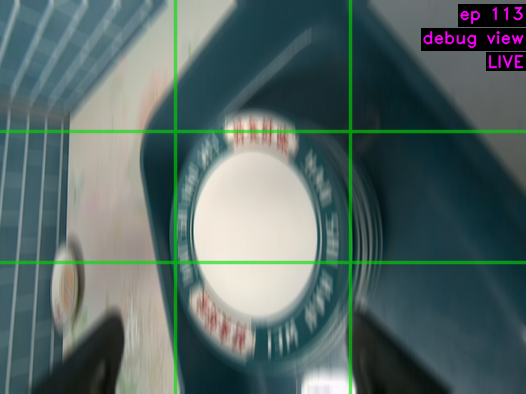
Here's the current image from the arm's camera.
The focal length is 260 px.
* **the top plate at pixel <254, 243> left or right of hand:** right
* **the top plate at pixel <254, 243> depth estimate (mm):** 214
